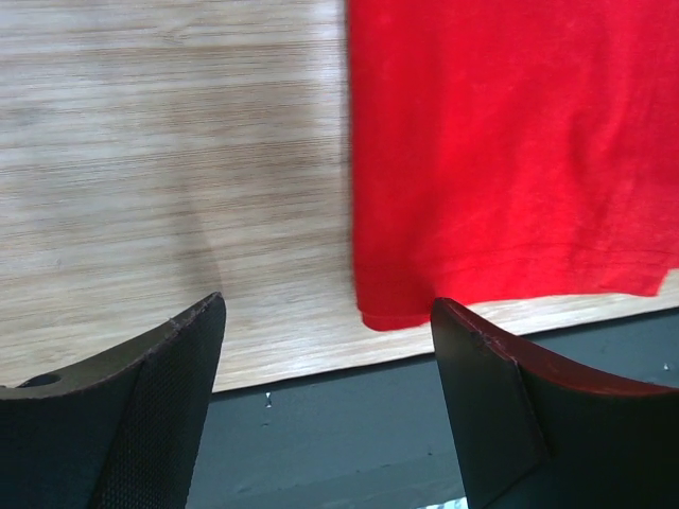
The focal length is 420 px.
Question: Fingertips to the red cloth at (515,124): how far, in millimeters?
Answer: 92

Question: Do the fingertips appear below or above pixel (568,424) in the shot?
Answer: above

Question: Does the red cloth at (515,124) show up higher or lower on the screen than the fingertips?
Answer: higher

